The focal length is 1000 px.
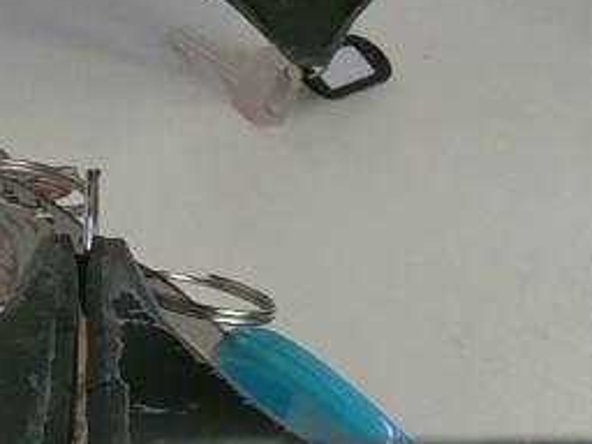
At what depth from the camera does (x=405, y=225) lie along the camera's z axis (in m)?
0.333

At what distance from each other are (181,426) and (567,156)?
11.86 inches

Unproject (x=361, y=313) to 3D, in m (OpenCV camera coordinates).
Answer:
(0.018, 0.027, 0.314)

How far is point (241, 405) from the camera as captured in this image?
8.7cm

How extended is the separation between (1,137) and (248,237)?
8.6 cm

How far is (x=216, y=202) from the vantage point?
322mm

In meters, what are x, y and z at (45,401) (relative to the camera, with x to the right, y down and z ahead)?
(-0.022, 0.015, 0.085)

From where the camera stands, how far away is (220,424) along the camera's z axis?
0.082 m

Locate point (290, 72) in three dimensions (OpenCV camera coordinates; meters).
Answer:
(-0.003, -0.052, 0.350)

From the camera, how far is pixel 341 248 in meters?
0.324

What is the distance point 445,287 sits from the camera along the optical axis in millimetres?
325

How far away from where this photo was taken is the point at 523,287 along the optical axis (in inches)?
13.05

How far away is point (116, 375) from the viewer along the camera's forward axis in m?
0.091

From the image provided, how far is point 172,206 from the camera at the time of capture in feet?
1.038
